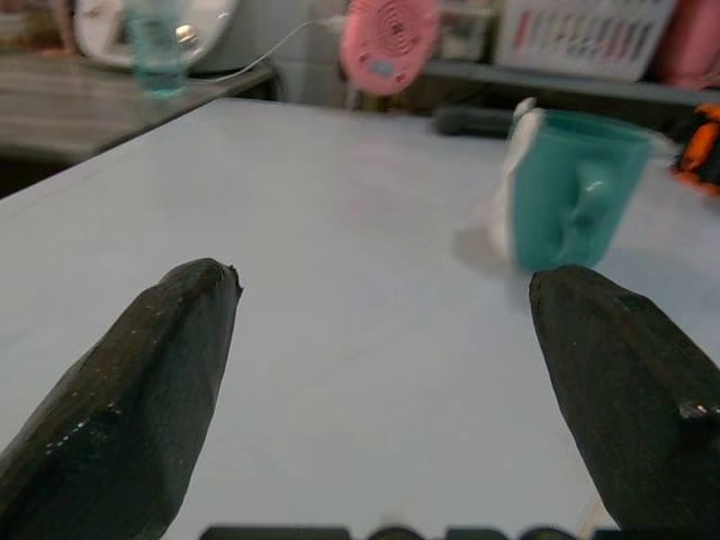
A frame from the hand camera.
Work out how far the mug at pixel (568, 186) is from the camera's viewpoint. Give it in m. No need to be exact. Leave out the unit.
0.26
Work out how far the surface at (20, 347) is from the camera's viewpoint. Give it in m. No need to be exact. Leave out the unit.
0.21
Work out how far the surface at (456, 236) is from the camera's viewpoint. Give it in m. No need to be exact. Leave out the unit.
0.35
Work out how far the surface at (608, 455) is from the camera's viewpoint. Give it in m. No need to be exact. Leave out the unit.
0.07
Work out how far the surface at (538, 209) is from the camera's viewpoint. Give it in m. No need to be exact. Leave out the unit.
0.27
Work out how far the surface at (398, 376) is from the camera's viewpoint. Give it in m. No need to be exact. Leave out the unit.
0.21
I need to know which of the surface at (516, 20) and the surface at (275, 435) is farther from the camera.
surface at (516, 20)
